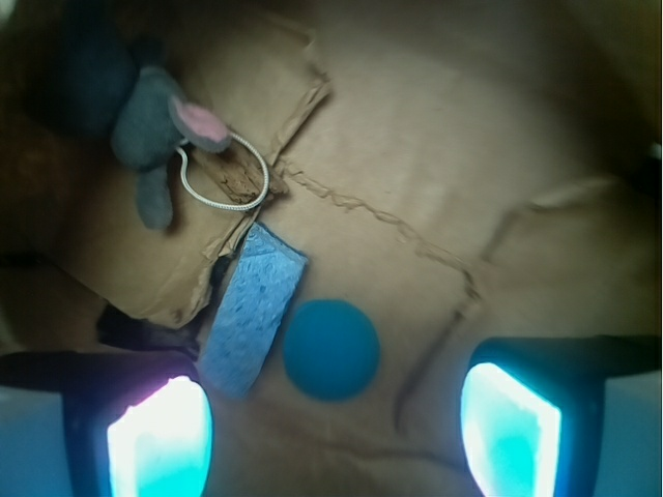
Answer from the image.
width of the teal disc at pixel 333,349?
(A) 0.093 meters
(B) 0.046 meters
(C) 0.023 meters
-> (B) 0.046 meters
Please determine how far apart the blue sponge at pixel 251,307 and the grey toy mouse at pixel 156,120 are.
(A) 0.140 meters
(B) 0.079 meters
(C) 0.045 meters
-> (B) 0.079 meters
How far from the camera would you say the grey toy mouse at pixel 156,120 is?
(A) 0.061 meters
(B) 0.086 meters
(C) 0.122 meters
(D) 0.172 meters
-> (C) 0.122 meters
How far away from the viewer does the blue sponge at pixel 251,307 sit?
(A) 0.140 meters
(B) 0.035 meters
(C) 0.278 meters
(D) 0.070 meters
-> (A) 0.140 meters
